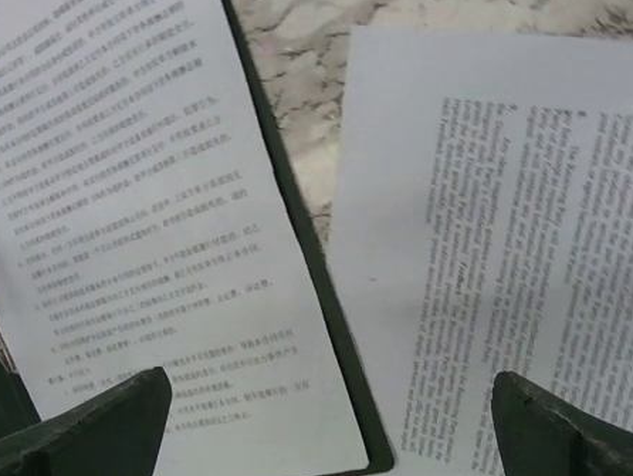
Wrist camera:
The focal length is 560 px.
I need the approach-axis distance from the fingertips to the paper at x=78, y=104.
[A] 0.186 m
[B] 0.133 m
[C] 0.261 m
A
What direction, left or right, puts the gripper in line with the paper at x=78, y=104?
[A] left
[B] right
A
